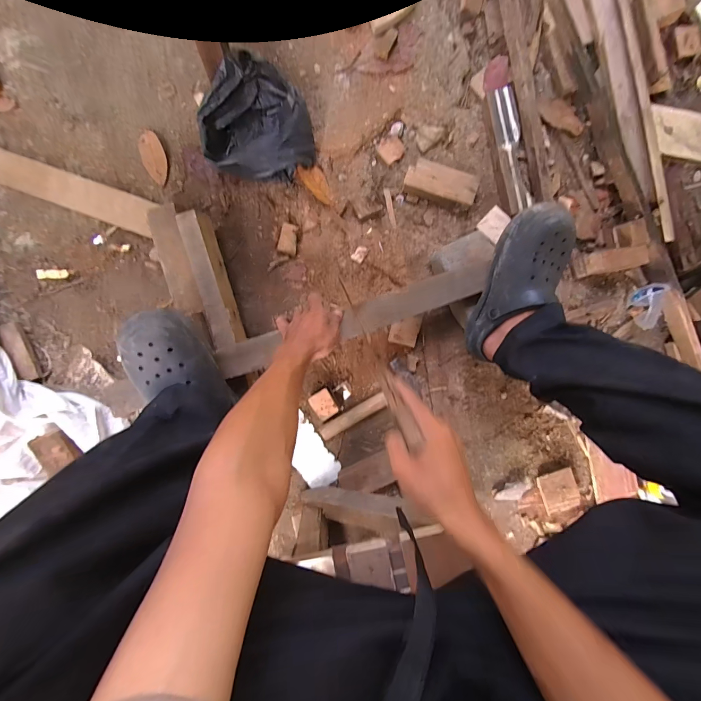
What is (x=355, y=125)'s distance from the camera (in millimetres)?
686

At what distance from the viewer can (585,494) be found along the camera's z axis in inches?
29.28

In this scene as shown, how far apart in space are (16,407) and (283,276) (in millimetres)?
536

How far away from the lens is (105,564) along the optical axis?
21.7cm

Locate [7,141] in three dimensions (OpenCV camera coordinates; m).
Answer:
(-0.635, -0.387, 0.635)

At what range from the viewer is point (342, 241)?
2.314ft

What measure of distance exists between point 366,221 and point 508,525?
710 millimetres

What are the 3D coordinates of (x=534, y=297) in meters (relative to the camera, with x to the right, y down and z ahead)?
(0.284, -0.082, 0.529)

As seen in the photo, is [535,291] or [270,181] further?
[270,181]

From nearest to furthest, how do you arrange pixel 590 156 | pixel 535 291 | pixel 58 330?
pixel 535 291 < pixel 58 330 < pixel 590 156

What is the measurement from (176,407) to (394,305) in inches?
15.00

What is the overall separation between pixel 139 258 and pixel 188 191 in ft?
0.522

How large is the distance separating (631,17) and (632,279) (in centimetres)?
50.3

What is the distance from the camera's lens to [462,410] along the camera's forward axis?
2.372 ft

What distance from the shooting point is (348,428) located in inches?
27.25

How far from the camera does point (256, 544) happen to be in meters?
0.234

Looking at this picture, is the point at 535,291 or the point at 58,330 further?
the point at 58,330

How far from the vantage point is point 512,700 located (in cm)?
28.8

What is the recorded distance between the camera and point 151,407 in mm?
460

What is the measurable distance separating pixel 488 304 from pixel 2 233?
2.925ft

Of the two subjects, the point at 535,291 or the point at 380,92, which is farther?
the point at 380,92

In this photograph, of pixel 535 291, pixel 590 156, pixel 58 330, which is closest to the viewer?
pixel 535 291

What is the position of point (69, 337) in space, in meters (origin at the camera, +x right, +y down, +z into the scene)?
(-0.539, -0.025, 0.658)
